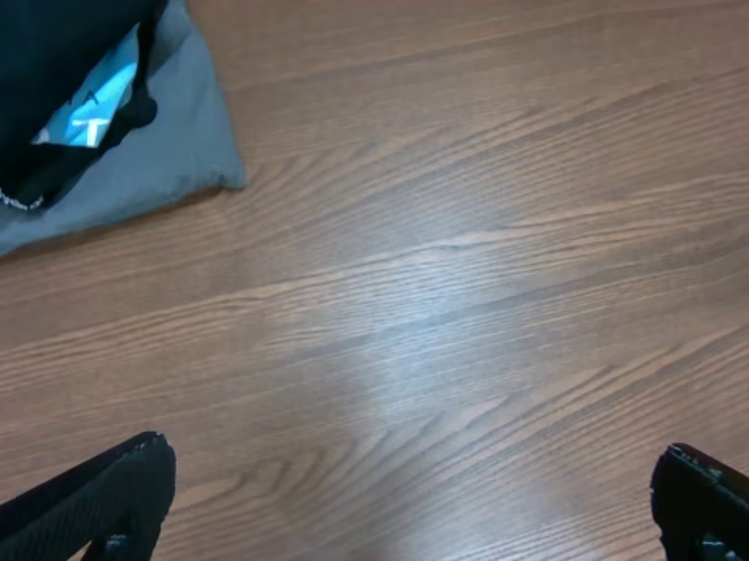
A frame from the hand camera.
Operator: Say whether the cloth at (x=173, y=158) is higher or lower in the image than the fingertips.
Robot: higher
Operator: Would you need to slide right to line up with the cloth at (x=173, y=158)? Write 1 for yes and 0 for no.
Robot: 0
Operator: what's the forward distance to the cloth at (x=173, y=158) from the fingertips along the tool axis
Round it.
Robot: 38 cm
